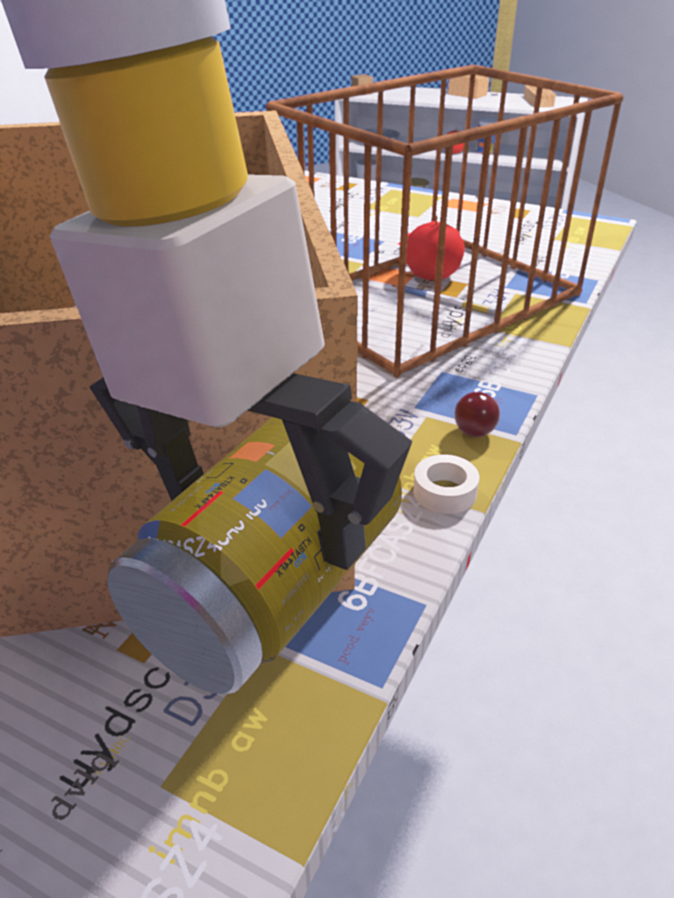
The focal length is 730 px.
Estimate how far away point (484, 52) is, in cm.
435.0
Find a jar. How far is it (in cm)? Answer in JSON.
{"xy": [232, 566], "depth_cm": 25.2}
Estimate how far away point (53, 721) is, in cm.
42.4
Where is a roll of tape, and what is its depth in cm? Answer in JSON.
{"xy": [446, 472], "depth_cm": 59.0}
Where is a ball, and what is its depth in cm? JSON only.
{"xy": [476, 414], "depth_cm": 61.5}
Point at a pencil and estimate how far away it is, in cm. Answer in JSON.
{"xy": [448, 300], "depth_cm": 84.4}
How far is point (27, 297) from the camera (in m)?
0.736
